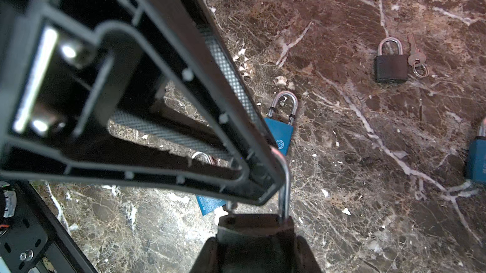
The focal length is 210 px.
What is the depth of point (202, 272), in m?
0.069
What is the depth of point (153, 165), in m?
0.067
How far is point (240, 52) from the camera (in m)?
0.287
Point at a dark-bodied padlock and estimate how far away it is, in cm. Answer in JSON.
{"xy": [391, 67], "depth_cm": 23.7}
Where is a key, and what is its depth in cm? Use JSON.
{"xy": [416, 59], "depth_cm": 24.1}
